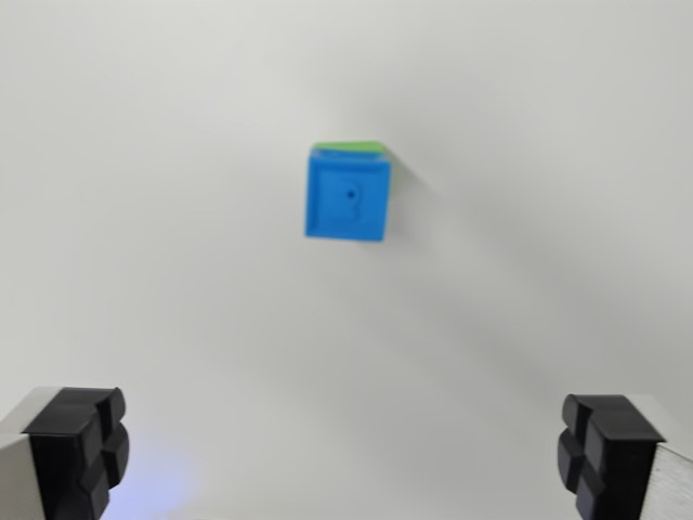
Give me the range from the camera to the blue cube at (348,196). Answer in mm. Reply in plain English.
Measured from the camera, the blue cube at (348,196) is 357 mm away.

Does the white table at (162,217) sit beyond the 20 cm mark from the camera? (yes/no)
Yes

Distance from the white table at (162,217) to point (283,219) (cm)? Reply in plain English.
Between point (283,219) and the white table at (162,217), the distance is 10.2 cm.

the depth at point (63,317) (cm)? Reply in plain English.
Measured from the camera, point (63,317) is 49.1 cm away.

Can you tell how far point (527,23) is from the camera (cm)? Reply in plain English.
The estimated depth of point (527,23) from the camera is 42.7 cm.

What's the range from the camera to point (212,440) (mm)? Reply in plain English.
Measured from the camera, point (212,440) is 528 mm away.

